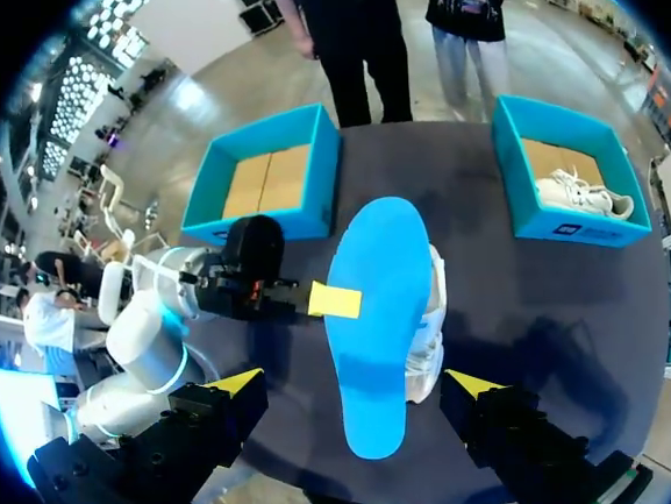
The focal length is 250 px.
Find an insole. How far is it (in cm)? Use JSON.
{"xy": [380, 260], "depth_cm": 20.4}
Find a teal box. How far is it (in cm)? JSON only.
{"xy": [520, 118], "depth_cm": 38.0}
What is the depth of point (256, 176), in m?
0.632
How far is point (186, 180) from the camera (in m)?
2.019
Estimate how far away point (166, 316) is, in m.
0.262
